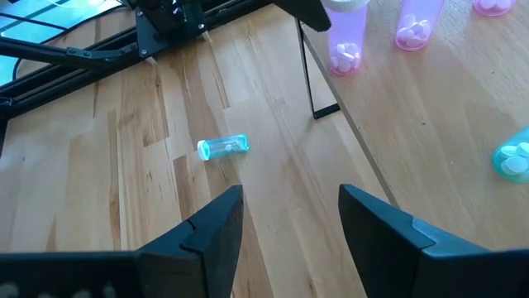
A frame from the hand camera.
The straight-line distance between the gripper tips and the pink bottle located at 419,13 is 16cm.
